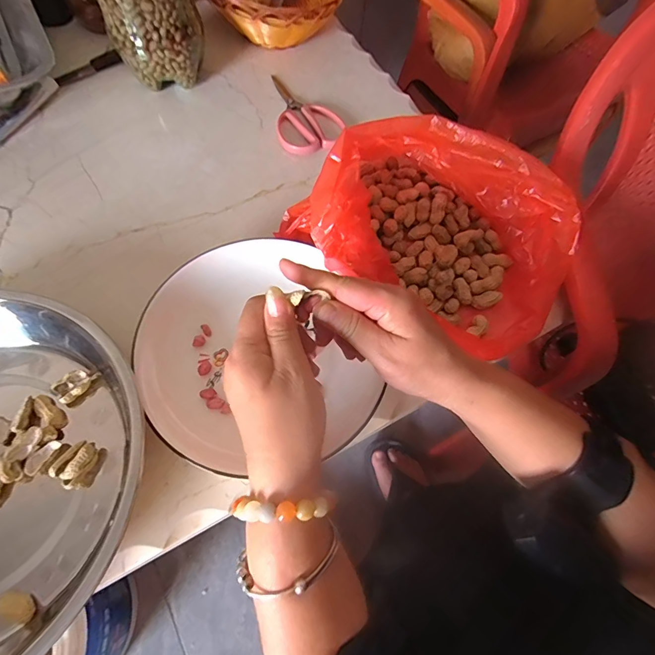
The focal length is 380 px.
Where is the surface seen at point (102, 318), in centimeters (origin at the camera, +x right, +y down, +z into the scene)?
(-17.9, -0.7, 30.4)

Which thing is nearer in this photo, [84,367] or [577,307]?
[84,367]

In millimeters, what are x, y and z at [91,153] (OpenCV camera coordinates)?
(-264, -195, 427)

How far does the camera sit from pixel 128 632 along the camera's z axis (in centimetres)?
60.0

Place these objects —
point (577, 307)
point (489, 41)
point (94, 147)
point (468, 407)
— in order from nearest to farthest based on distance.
point (468, 407) < point (577, 307) < point (94, 147) < point (489, 41)

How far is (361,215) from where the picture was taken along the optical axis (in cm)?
32.3

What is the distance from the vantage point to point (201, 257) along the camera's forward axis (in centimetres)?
33.9

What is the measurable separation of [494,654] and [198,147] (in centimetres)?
56.3

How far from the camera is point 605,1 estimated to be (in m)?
0.57

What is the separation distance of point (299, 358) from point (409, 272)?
186 mm

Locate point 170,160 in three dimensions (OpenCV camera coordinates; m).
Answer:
(-0.177, -0.189, 0.431)

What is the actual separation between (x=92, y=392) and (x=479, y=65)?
2.143ft

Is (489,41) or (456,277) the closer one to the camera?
(456,277)

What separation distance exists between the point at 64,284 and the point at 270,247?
182 millimetres

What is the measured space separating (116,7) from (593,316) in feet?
1.86

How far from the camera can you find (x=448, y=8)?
1.828 feet

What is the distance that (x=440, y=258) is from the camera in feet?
1.22

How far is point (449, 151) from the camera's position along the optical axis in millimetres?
347

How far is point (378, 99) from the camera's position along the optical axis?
50.2 centimetres

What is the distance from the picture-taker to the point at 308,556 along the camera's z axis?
0.20 metres

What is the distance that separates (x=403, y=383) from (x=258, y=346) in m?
0.10

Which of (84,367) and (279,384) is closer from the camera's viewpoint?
(279,384)

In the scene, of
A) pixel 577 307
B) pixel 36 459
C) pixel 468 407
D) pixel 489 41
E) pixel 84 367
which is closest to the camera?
pixel 468 407
